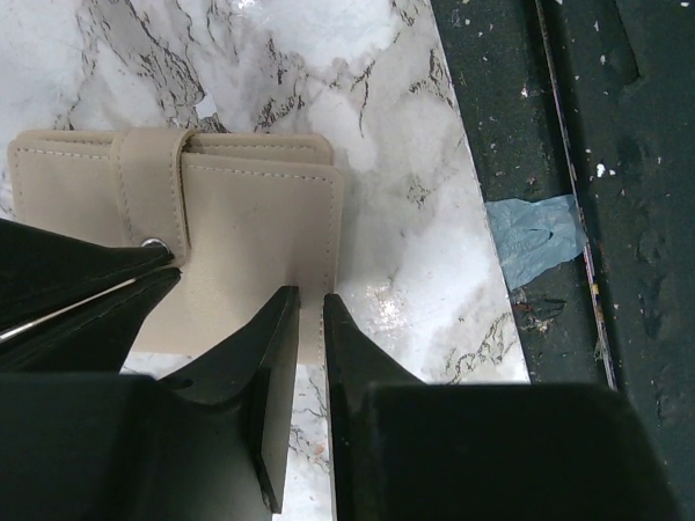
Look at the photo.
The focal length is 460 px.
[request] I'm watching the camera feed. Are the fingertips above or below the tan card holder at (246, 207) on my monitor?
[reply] Below.
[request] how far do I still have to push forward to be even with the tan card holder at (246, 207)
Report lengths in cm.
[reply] 1.7 cm.
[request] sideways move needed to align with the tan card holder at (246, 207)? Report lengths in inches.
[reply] Left: 0.7 in.
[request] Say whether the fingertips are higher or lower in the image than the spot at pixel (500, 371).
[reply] Higher.
